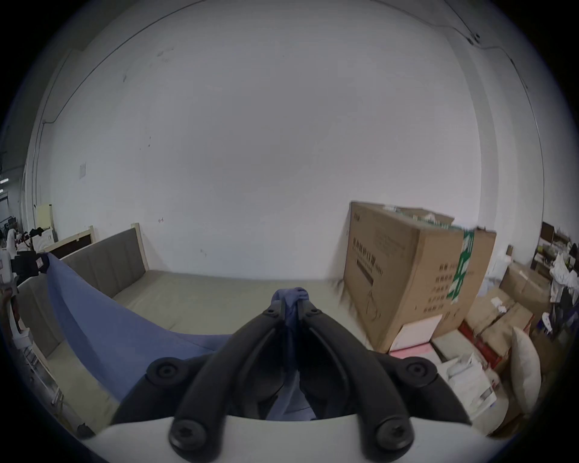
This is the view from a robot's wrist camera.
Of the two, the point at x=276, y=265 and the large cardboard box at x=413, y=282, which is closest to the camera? large cardboard box at x=413, y=282
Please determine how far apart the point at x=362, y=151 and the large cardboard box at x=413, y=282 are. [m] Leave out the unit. 0.763
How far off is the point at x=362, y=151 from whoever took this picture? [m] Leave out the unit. 0.856
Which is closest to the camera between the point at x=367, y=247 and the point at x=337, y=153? point at x=367, y=247
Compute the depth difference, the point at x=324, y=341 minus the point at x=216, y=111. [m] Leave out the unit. -0.731
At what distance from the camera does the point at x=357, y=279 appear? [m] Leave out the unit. 0.807
